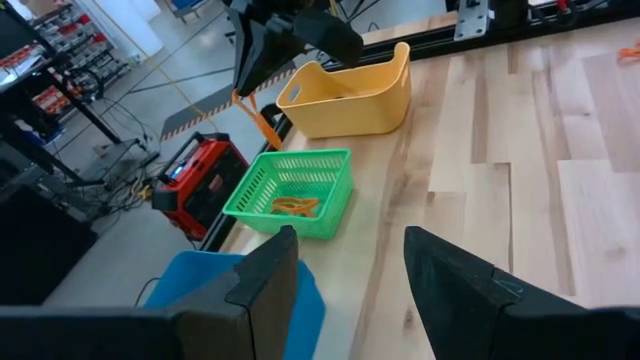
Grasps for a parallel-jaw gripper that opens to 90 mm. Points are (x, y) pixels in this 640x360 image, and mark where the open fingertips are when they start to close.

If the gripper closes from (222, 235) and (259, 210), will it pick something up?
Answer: Yes

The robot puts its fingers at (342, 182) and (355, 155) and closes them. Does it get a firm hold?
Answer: No

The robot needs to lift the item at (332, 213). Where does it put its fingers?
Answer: [[271, 247], [290, 214]]

